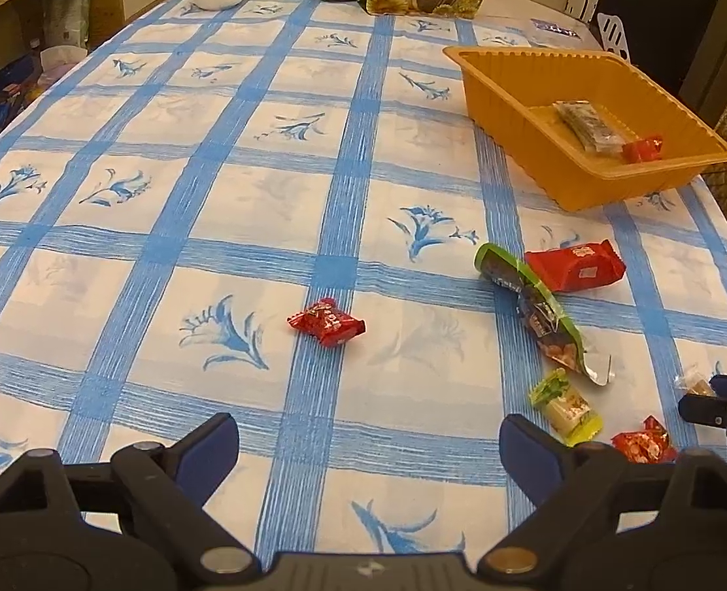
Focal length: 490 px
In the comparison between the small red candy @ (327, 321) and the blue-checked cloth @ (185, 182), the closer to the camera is the small red candy.
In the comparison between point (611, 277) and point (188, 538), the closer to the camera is point (188, 538).
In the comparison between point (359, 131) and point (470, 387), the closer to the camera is point (470, 387).
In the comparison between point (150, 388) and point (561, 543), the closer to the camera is point (561, 543).
